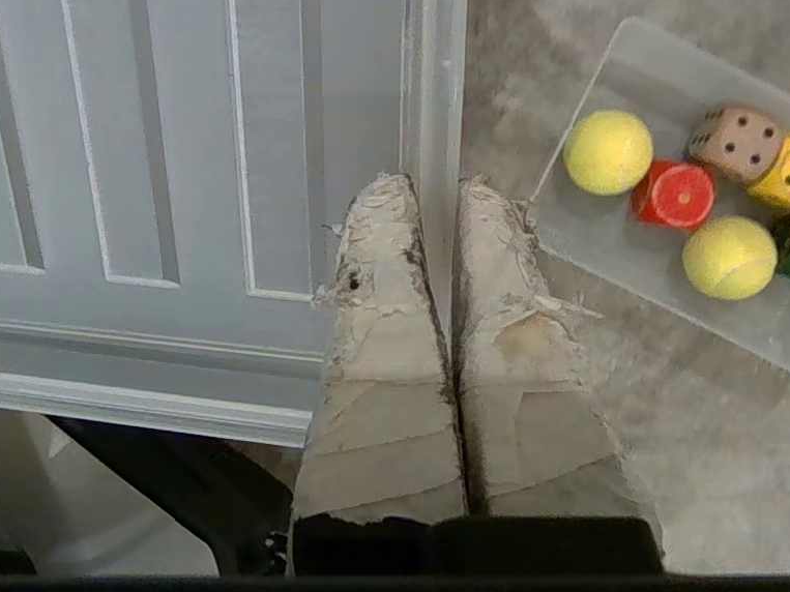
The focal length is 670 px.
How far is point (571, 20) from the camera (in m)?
0.548
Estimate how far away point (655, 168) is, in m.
0.512
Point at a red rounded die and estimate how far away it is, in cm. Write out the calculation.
Location: (675, 188)
Endpoints: (637, 186), (713, 202)
Span in the image = sqrt((713 - 637)^2 + (202 - 186)^2) = 78 px
Physical span ≈ 5.8 cm
Depth = focal length * physical span / span in the image = 670 * 5.8 / 78 = 49.8 cm
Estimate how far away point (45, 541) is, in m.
0.344
